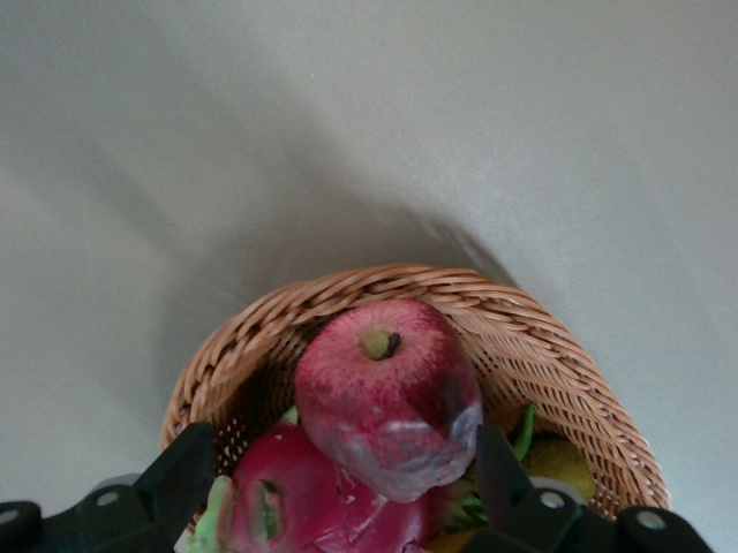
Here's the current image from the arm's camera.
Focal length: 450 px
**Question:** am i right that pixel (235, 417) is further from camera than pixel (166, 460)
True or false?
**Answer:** true

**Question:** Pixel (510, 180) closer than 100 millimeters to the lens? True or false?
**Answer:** false

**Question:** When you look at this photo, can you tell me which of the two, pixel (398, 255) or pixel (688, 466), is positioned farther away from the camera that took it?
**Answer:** pixel (688, 466)

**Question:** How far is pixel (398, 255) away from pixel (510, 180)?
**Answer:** about 75 millimeters

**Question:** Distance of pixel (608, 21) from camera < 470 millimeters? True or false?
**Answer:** true

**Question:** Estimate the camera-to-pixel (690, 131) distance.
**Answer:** about 243 millimeters

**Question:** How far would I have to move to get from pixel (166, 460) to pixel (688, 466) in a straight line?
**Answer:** about 396 millimeters

